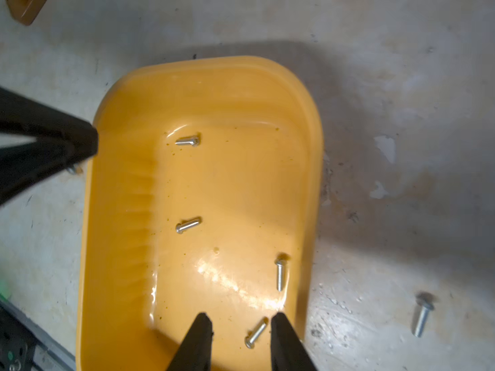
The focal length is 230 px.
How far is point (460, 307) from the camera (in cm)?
14.1
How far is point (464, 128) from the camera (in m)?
0.140
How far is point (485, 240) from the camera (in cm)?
13.6
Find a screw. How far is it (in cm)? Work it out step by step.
Pixel: (261, 326)
Edge pixels: (247, 346), (265, 316)
Apparent span = √((265 - 247)² + (346 - 316)²) = 35 px
Real span ≈ 2.9 cm
Depth = focal length · real span / apparent span = 230 · 2.9 / 35 = 19.1 cm
